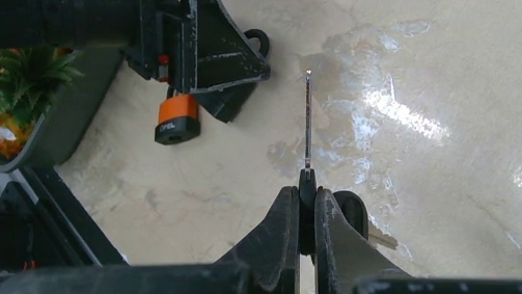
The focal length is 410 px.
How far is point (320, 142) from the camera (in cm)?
33.7
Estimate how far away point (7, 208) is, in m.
0.521
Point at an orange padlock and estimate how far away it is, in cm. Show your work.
Location: (177, 126)
Opposite edges: (159, 114), (200, 123)
Apparent span = √((200 − 159)² + (123 − 114)²) = 42 px
Actual span ≈ 4.3 cm
Distance = focal length × actual span ÷ apparent span = 410 × 4.3 ÷ 42 = 42.0 cm
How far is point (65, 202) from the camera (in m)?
0.496
